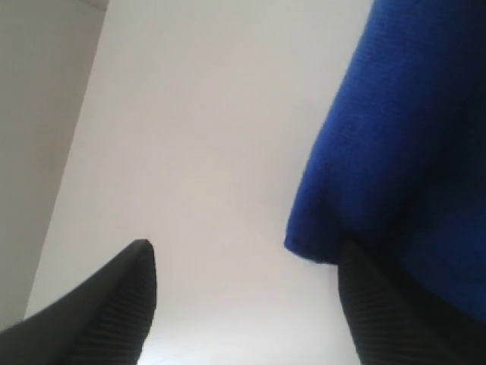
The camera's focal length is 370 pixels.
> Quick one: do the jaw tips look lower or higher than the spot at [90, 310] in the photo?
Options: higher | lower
higher
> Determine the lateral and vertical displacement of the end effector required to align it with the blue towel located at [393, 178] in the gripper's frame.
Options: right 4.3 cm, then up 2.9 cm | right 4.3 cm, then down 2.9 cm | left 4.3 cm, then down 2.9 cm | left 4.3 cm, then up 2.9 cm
right 4.3 cm, then up 2.9 cm
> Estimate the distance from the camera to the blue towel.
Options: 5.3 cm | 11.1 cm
11.1 cm
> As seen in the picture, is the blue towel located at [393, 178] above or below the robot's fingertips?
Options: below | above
above
